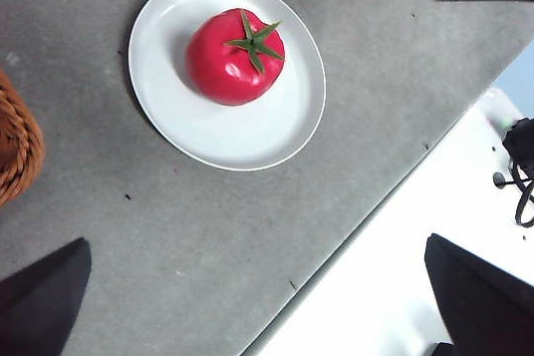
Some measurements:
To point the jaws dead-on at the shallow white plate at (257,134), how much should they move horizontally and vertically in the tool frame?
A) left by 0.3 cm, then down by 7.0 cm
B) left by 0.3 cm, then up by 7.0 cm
A) left by 0.3 cm, then down by 7.0 cm
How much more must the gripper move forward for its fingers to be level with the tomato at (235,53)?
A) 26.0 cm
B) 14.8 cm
A) 26.0 cm
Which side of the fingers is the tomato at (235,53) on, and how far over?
left by 2.0 cm
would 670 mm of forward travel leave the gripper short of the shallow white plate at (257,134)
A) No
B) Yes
A) No
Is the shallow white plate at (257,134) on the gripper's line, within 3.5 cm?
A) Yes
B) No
B) No
